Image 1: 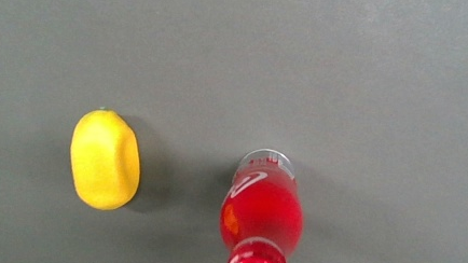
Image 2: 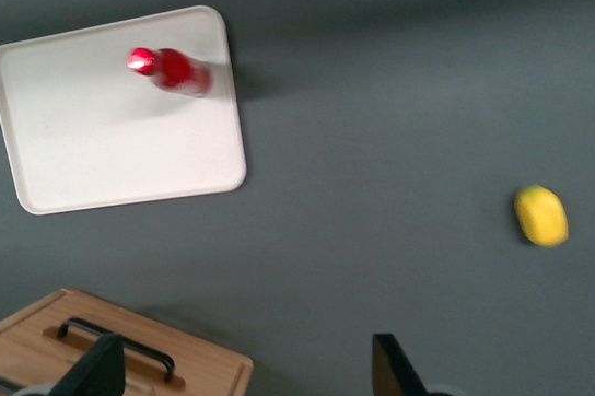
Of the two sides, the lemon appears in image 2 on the right.
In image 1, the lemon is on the left.
